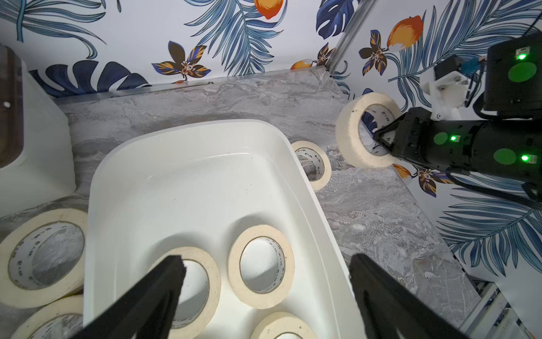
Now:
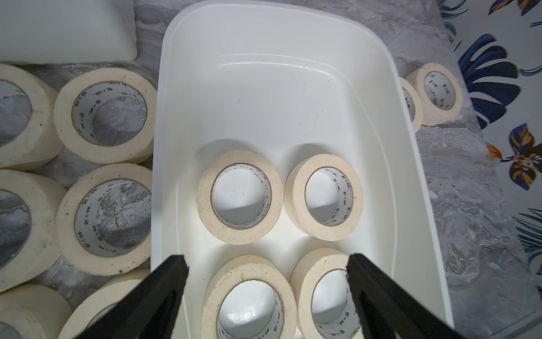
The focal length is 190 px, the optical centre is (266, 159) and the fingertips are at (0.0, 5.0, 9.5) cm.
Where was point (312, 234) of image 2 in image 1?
[254, 306]
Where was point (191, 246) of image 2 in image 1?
out of view
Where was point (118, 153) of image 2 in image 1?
[56, 291]
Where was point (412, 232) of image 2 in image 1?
[335, 275]
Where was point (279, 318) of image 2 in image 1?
out of view
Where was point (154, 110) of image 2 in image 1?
[86, 239]
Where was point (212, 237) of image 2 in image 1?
out of view
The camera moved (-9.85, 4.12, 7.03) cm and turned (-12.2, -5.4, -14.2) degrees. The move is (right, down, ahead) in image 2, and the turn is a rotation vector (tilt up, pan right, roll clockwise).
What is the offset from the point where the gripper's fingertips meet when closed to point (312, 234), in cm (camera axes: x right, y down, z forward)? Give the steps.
Same point in image 1: (254, 306)
Lens distortion: small
Corrected for the turn = (254, 306) rotated by (12.2, 5.4, 14.2) degrees = (246, 245)
Parallax in x = 246 − 312 = -66 px
Pixels from centre = 246 − 266 = -20 px
Depth = (focal length × move right − pixels from centre × move ahead) ÷ parallax = (190 × (-9.85) − (-20) × 7.03) ÷ (-66) = (-1871.5 − (-140.6)) ÷ (-66) = -1730.9 ÷ (-66) = 26.2 cm
Right of the camera ≈ 6.3 cm
Down from the camera ≈ 9.8 cm
Offset = (right, down, depth) − fingertips = (6.3, 9.8, 26.2) − (0.0, 5.0, 9.5) = (6.3, 4.8, 16.7) cm
If I closed now, would that point be between the fingertips? no
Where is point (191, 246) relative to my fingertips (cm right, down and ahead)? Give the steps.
Same point in image 1: out of view, so can't triangulate
Depth ≈ 25.4 cm
Right of the camera ≈ -10.1 cm
Down from the camera ≈ 10.9 cm
Offset = (right, down, depth) − fingertips = (-10.1, 10.9, 25.4) − (0.0, 5.0, 9.5) = (-10.1, 5.9, 15.9) cm
If I closed now, would that point be between the fingertips? no
